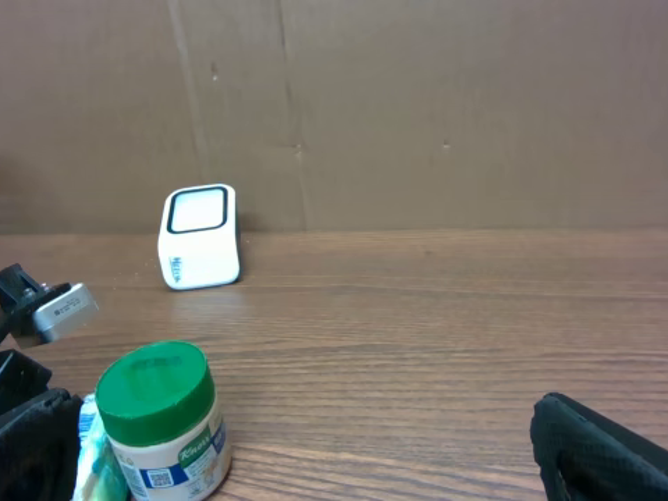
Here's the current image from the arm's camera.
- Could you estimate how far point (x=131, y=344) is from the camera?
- Approximately 43.7 cm.
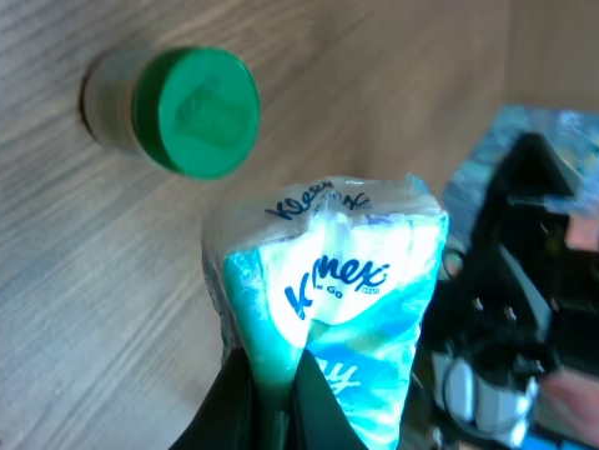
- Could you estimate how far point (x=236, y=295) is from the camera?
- Approximately 7.7 cm.
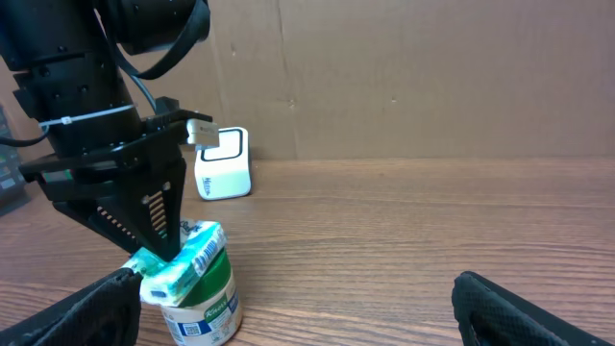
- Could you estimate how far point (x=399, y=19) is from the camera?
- Approximately 51.4 cm.
